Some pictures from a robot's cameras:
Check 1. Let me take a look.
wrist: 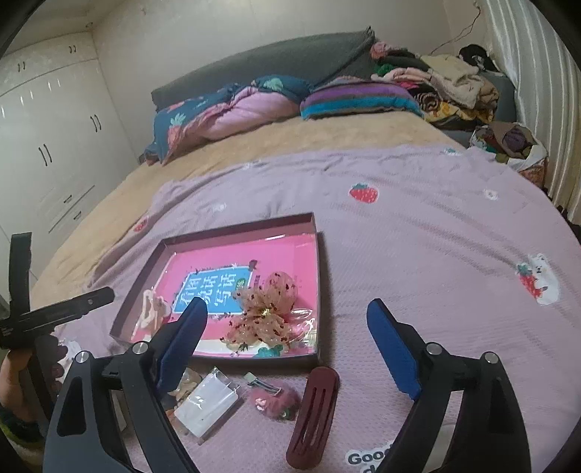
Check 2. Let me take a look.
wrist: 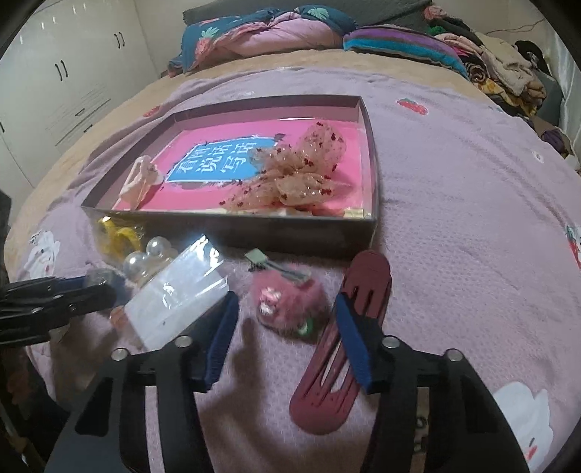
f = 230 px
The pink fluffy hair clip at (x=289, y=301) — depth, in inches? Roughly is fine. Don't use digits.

four inches

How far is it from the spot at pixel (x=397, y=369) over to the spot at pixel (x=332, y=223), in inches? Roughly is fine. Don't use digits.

three inches

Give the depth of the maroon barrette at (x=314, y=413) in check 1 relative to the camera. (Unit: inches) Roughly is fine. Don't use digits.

six inches

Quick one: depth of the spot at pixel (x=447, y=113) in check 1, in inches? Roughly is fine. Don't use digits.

forty-three inches

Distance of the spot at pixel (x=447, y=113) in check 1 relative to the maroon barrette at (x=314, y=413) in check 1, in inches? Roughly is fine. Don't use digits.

sixty-seven inches

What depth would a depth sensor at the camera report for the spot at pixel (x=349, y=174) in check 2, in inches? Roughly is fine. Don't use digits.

eight inches

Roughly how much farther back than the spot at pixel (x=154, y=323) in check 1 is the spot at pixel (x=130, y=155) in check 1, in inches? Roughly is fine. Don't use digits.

seventy-seven inches

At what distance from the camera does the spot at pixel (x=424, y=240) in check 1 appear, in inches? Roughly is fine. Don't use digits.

eleven inches

